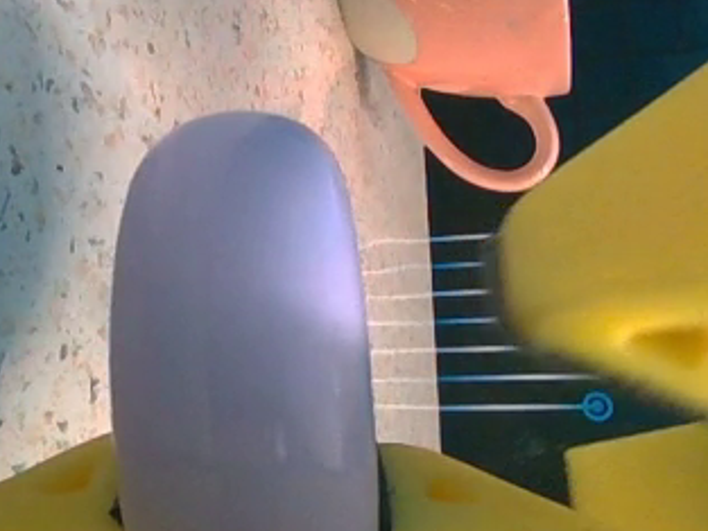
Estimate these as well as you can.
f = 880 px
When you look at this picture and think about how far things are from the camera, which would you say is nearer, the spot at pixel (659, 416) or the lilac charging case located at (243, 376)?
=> the lilac charging case located at (243, 376)
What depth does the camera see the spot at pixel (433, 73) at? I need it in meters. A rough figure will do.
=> 0.32 m
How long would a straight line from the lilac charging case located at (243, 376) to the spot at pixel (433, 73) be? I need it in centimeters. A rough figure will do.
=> 28 cm
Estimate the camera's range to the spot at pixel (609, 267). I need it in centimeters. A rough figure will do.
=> 8 cm
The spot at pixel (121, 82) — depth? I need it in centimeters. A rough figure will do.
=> 14 cm
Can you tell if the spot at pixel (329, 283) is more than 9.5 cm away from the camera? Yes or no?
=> no
